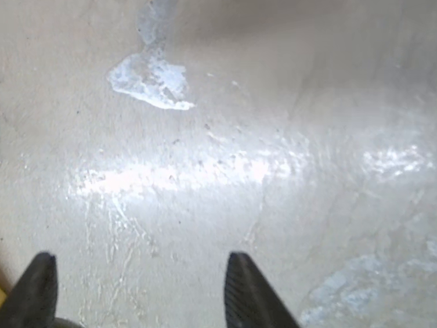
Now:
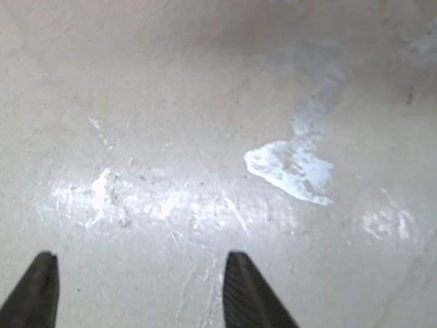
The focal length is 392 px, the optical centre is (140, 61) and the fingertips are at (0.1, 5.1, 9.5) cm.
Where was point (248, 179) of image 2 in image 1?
[115, 98]
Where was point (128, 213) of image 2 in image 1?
[25, 156]
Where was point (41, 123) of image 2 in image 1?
out of view
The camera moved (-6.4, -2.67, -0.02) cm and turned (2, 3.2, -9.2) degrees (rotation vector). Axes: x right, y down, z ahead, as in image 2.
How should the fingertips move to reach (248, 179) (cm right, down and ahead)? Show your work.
Match in image 1: (115, 98)
Lens distortion: small
Corrected for the turn = (115, 98) rotated by (-2, -3.2, 9.2) degrees = (86, 106)
Disparity in x = 86 - 248 = -162 px
Pixels from centre = 86 - 140 = -54 px
Depth = (focal length × move right - pixels from centre × move ahead) / disparity = (392 × (-6.4) - (-54) × (-0.02)) / (-162) = (-2508.8 - 1.08) / (-162) = -2509.88 / (-162) = 15.5 cm
Right of the camera ≈ 4.3 cm
Down from the camera ≈ 4.3 cm
Offset = (right, down, depth) - fingertips = (4.3, 4.3, 15.5) - (0.1, 5.1, 9.5) = (4.2, -0.8, 6.0) cm
Would the fingertips close on that exact spot? no
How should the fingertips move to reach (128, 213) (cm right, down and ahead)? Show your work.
Match in image 1: (25, 156)
Lens distortion: small
Corrected for the turn = (25, 156) rotated by (-2, -3.2, 9.2) degrees = (-16, 151)
Disparity in x = -16 - 128 = -144 px
Pixels from centre = -16 - 140 = -156 px
Depth = (focal length × move right - pixels from centre × move ahead) / disparity = (392 × (-6.4) - (-156) × (-0.02)) / (-144) = (-2508.8 - 3.12) / (-144) = -2511.92 / (-144) = 17.4 cm
Right of the camera ≈ -0.5 cm
Down from the camera ≈ 6.3 cm
Offset = (right, down, depth) - fingertips = (-0.5, 6.3, 17.4) - (0.1, 5.1, 9.5) = (-0.6, 1.2, 7.9) cm
Would the fingertips close on that exact spot? no
